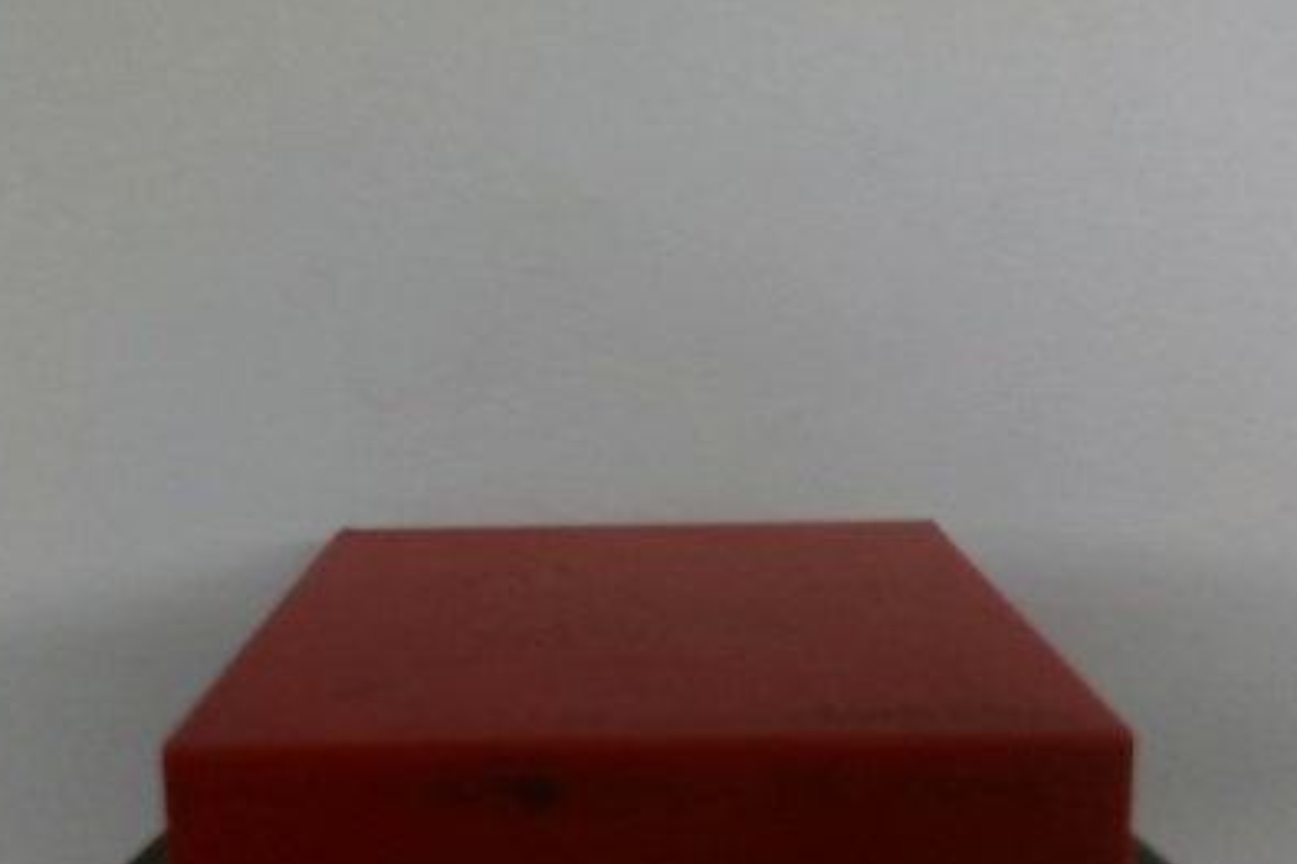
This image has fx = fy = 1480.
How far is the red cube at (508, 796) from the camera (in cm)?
8.0
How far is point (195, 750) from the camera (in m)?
0.079
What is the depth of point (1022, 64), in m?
0.125
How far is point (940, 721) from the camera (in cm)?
8.2
